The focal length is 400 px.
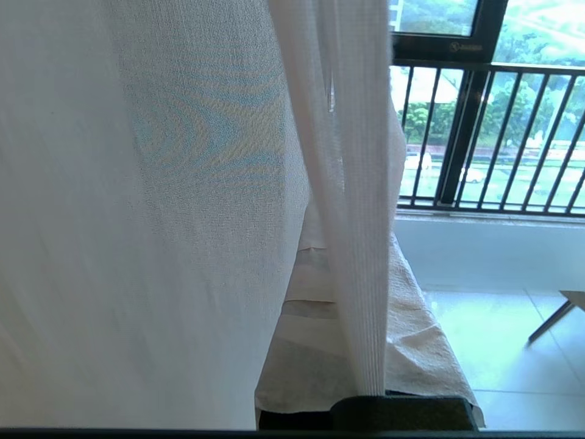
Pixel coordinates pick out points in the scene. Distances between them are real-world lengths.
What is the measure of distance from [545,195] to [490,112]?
1.895 feet

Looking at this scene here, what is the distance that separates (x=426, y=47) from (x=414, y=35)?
73mm

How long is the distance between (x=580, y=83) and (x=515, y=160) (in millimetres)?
434

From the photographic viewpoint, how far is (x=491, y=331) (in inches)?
69.00

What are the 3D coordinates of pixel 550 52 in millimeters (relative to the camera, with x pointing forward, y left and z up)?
(1723, -1163, 754)

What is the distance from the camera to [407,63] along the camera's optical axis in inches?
68.66

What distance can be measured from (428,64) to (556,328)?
1.351 metres

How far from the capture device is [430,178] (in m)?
2.023

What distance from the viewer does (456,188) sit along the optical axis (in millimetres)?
2037

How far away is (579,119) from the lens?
184.5 cm

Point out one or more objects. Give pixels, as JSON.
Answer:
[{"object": "sheer curtain", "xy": [356, 182]}]

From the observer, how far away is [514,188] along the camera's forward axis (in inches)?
79.74

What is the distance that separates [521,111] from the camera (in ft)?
6.020

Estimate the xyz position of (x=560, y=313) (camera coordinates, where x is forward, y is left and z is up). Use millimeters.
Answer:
(1737, -1231, -431)

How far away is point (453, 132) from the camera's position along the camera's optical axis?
1.886 m
